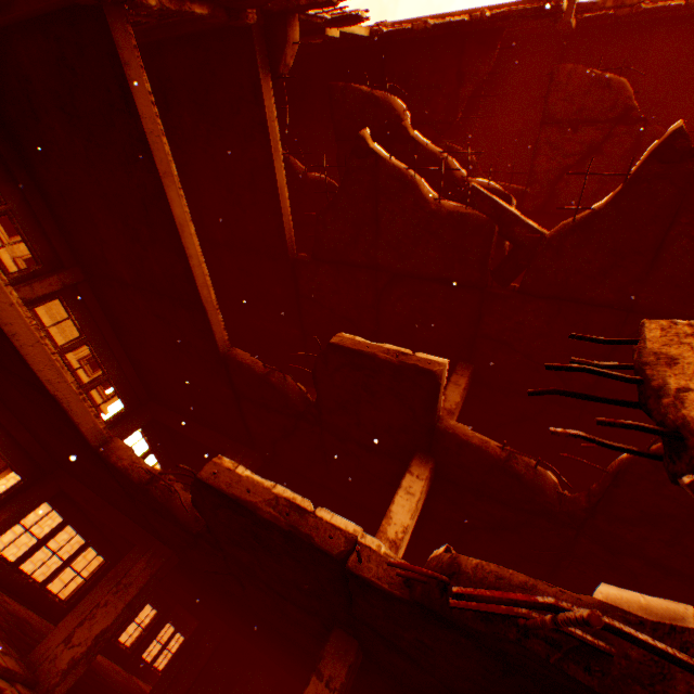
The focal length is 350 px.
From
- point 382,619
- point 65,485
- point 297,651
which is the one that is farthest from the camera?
point 65,485

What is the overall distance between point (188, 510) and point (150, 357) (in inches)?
249

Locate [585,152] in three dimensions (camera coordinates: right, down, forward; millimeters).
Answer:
(6795, -5557, 9906)

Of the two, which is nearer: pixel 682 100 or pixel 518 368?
pixel 518 368

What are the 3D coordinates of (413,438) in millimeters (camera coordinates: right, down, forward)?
(1244, 1709, 6473)

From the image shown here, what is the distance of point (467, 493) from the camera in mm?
6488

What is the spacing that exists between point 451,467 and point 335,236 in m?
5.76

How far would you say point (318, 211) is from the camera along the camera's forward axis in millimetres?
11633

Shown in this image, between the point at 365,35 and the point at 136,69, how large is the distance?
783 cm

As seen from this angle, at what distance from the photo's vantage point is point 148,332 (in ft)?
30.8

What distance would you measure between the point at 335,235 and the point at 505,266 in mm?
3920

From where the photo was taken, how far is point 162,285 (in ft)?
25.5

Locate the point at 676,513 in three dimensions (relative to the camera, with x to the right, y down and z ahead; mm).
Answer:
(4405, 2228, 4645)

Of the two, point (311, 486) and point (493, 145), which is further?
point (493, 145)

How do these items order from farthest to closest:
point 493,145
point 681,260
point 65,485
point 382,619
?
point 493,145
point 65,485
point 681,260
point 382,619

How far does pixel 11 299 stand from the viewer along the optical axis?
461 cm

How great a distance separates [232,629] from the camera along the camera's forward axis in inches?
425

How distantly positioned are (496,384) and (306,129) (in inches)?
467

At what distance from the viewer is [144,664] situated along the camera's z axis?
15180 millimetres

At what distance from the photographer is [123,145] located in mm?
5969

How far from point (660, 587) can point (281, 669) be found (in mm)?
9854

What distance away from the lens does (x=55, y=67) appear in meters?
5.75

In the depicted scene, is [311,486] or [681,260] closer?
[681,260]
